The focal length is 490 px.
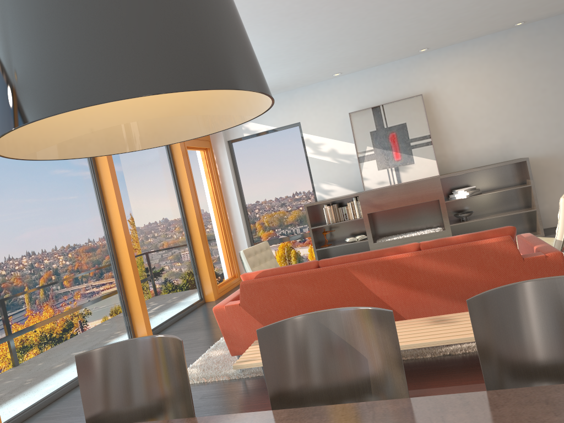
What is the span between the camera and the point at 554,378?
1.52 m

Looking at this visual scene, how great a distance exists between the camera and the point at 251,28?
504cm

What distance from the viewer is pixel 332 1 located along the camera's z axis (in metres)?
4.80

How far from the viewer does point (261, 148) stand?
884cm

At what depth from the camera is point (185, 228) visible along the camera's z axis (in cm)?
763

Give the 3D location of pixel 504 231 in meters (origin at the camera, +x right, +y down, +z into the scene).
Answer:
(1.54, 0.17, 3.37)

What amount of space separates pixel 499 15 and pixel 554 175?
2630mm

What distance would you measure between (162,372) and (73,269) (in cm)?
363

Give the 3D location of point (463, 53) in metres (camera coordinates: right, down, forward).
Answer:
(2.88, -2.44, 7.75)

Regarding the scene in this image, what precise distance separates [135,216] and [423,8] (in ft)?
14.3

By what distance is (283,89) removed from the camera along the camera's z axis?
832cm

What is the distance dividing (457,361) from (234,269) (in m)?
5.74

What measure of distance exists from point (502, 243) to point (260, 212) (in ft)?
19.5

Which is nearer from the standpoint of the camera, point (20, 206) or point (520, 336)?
point (520, 336)

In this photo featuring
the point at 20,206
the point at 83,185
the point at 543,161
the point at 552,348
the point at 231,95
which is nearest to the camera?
the point at 231,95

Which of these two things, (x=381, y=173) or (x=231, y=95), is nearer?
(x=231, y=95)

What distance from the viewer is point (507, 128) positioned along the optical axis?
767 centimetres

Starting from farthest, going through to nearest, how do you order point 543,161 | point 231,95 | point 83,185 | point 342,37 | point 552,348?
point 543,161
point 342,37
point 83,185
point 552,348
point 231,95

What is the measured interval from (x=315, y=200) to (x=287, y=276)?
4971mm

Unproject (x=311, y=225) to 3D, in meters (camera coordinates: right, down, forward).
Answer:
(0.48, 0.30, 8.00)

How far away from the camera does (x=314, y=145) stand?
8500 mm

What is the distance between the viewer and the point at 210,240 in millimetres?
8206

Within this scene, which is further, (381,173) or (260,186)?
(260,186)
